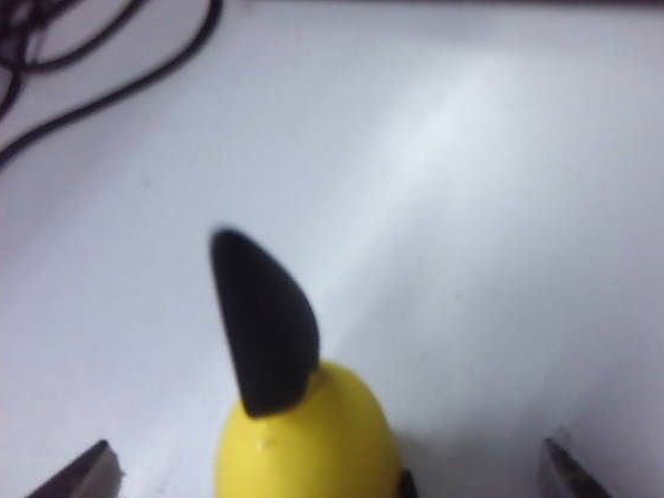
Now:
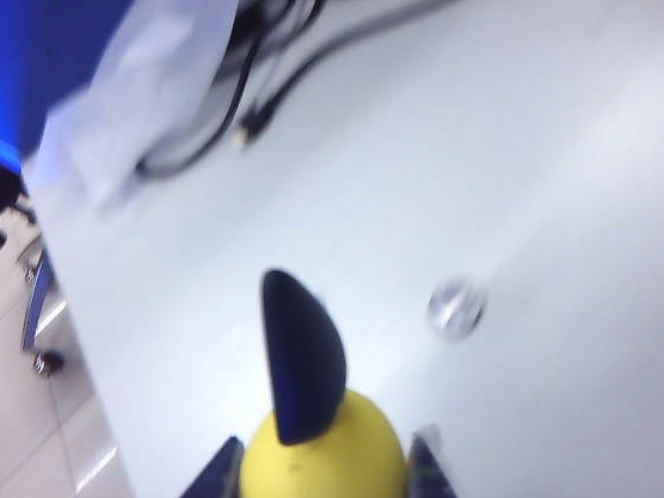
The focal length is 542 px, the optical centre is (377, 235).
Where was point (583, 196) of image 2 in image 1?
hidden
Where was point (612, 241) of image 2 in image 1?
hidden
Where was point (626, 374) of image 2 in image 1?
out of view
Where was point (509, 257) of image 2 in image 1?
[181, 455]
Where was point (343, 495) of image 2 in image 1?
moved
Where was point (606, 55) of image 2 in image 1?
[301, 166]
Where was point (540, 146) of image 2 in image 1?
hidden
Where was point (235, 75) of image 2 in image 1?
out of view
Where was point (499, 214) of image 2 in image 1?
[176, 389]
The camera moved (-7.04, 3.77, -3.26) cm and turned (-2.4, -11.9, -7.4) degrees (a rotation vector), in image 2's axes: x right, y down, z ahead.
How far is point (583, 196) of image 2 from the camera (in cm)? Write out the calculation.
Same point in image 1: hidden, so can't triangulate
Estimated depth ≈ 18.0 cm
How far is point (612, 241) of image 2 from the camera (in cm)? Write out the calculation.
Same point in image 1: hidden, so can't triangulate
Estimated depth ≈ 16.8 cm
